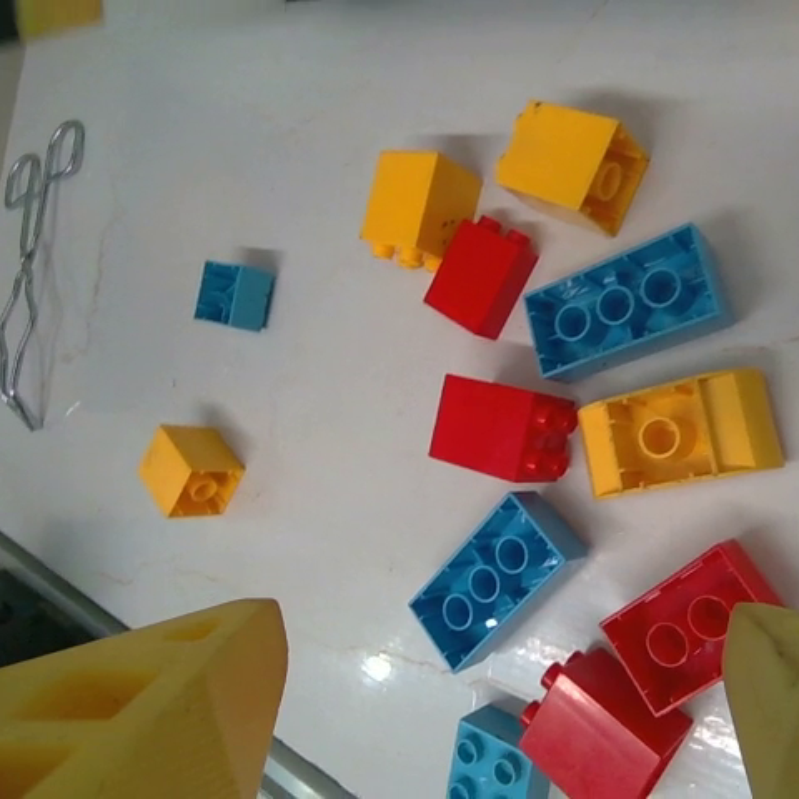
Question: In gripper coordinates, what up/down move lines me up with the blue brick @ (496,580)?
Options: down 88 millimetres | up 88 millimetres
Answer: down 88 millimetres

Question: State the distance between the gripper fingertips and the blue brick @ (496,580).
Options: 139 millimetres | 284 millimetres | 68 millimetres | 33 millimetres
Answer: 139 millimetres

